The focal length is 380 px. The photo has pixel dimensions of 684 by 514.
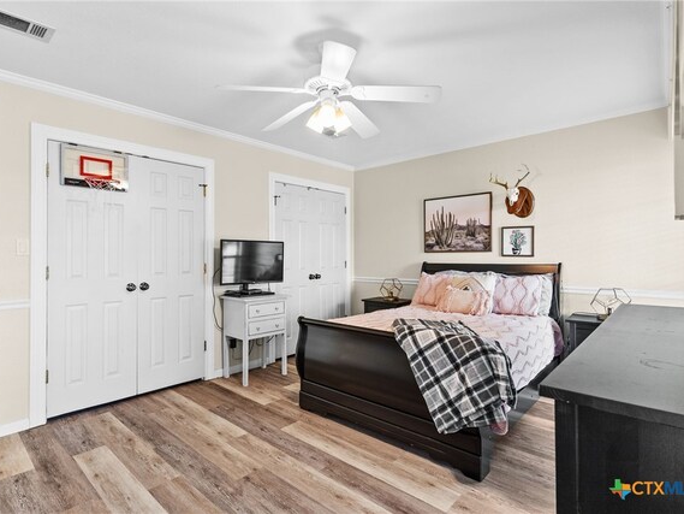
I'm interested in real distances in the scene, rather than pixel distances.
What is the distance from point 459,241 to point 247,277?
8.08ft

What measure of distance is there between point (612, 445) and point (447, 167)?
412 cm

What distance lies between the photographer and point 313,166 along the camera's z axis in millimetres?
4978

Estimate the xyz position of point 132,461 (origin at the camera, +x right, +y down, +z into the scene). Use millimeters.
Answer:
(-1284, 1253, 2291)

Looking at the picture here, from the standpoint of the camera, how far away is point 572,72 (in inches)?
110

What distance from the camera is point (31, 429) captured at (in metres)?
2.70

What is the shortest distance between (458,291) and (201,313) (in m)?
2.56

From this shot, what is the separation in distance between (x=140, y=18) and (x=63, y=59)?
849 millimetres

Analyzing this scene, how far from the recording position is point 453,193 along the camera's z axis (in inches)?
180

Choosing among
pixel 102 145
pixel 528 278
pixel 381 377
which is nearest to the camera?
pixel 381 377

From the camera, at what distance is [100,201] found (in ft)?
10.2

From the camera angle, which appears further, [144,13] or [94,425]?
[94,425]

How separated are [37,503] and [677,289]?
15.4 feet

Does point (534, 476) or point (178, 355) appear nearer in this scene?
point (534, 476)

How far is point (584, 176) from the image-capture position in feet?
12.3

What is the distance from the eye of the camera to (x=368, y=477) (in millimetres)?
2187

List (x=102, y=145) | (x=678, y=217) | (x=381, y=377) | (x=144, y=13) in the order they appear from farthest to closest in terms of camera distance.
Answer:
1. (x=102, y=145)
2. (x=381, y=377)
3. (x=144, y=13)
4. (x=678, y=217)

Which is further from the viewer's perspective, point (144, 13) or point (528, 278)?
point (528, 278)

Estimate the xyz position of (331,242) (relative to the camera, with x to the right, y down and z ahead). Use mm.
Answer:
(-155, -198, 5252)

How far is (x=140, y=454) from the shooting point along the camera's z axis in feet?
7.80

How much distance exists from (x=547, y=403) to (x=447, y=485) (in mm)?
1693

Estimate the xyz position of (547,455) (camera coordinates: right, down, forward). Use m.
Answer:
(1.28, 1.24, 2.43)

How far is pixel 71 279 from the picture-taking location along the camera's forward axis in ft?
9.66
